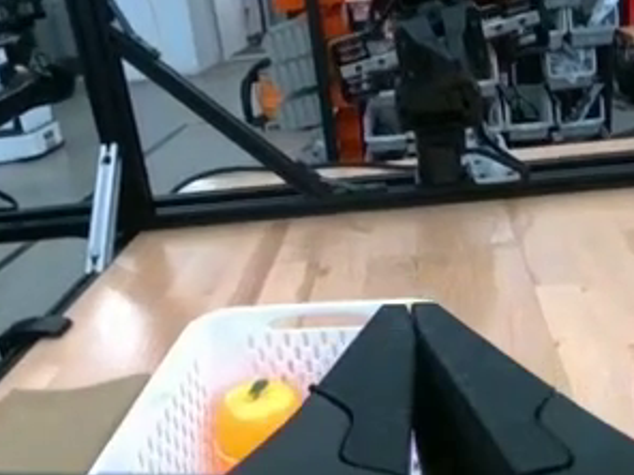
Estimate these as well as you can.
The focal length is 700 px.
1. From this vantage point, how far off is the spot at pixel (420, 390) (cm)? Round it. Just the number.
9
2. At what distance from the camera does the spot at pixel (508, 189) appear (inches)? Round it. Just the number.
29
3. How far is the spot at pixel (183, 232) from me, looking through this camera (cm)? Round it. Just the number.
77
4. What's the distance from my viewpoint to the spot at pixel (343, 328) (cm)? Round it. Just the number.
40
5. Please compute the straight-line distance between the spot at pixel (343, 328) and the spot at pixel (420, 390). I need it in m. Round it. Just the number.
0.32
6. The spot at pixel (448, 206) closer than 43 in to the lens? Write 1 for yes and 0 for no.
1
